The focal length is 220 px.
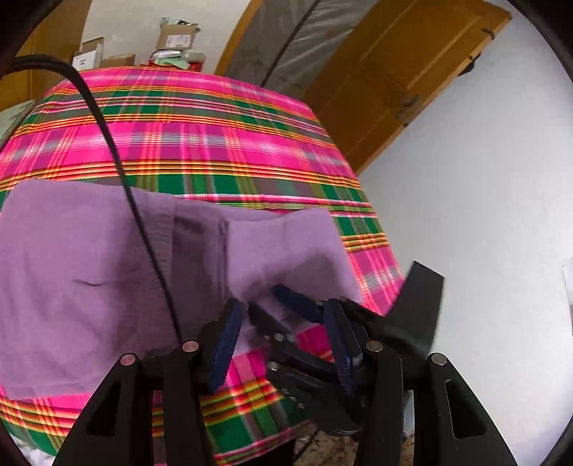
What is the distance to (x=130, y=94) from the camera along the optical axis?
0.284 metres

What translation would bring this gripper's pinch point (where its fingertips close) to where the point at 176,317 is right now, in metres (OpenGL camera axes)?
(-0.091, -0.024, -0.032)

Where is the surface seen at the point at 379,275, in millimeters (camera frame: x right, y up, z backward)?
(159, -49, -350)

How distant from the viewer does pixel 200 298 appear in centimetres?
18.9

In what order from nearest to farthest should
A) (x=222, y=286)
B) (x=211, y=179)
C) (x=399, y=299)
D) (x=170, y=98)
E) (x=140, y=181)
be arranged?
(x=399, y=299)
(x=222, y=286)
(x=140, y=181)
(x=211, y=179)
(x=170, y=98)

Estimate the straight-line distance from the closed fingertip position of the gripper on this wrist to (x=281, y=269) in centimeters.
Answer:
9.9

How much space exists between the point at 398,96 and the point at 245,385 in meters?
1.287

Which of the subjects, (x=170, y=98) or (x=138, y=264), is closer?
(x=138, y=264)

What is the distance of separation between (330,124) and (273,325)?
150.4 cm

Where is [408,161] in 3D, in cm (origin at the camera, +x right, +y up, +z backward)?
(67.7, 46.7, -101.0)

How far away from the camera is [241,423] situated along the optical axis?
0.503 feet

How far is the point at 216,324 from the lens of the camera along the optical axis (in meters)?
0.090

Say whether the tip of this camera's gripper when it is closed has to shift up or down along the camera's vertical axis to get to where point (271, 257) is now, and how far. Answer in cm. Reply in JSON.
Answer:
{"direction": "up", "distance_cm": 2.4}

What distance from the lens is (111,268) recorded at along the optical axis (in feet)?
0.473

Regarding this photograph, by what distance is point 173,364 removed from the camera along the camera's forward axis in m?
0.063

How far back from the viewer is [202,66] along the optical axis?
3.054 ft

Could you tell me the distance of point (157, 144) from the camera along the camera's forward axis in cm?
26.3

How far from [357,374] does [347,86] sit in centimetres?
162.5

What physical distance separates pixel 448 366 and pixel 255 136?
0.427 m

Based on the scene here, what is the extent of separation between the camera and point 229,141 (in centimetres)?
33.8

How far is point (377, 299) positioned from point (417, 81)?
1.119 meters

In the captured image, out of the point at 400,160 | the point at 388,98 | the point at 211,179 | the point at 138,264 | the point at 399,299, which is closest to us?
the point at 399,299

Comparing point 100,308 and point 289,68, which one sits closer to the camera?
point 100,308

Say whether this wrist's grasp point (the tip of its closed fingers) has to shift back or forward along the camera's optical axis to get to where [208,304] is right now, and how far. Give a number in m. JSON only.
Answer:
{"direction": "forward", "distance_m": 0.060}

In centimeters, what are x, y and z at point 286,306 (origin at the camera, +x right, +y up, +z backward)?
(0.1, -5.9, -21.5)

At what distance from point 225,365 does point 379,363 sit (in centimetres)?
6.1

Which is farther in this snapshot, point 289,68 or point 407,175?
point 289,68
